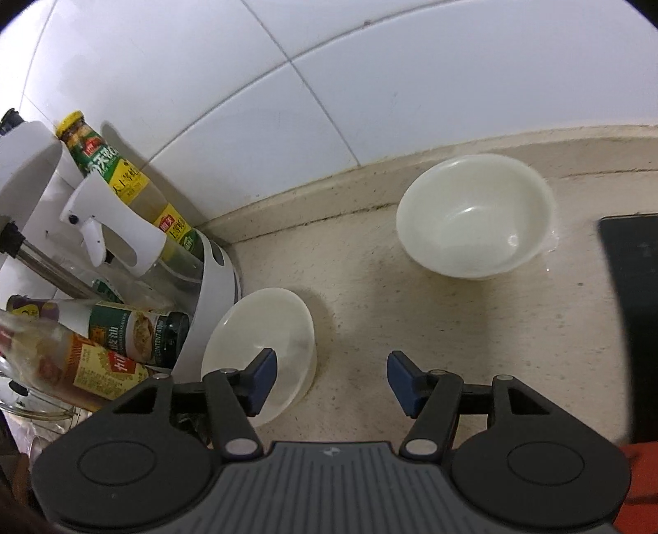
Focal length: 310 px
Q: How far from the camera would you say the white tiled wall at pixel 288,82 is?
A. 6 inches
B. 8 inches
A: B.
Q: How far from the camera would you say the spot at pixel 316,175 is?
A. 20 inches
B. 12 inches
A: B.
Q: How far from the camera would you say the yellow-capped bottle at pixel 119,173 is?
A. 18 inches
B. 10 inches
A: B.
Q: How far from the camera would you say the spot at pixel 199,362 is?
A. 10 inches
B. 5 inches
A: A.
